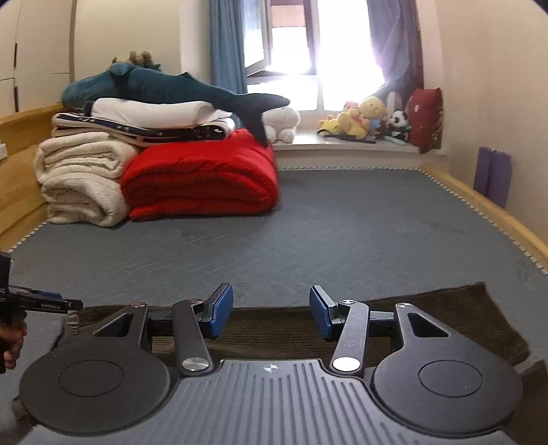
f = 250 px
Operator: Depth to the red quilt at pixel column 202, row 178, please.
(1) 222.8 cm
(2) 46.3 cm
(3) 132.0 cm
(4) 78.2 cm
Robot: (4)
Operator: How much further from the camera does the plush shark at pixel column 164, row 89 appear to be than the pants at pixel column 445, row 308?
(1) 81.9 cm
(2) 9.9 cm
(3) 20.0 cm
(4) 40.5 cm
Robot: (4)
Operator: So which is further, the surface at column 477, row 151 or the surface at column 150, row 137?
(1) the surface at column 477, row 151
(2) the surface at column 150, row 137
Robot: (1)
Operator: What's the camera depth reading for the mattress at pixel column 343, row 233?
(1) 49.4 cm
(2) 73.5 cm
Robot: (2)
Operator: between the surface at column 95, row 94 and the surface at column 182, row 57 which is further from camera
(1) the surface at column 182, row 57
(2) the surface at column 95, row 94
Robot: (1)
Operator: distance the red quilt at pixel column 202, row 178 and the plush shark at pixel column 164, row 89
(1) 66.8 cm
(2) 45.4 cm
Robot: (2)
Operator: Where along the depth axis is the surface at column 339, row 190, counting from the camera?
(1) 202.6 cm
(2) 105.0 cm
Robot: (2)
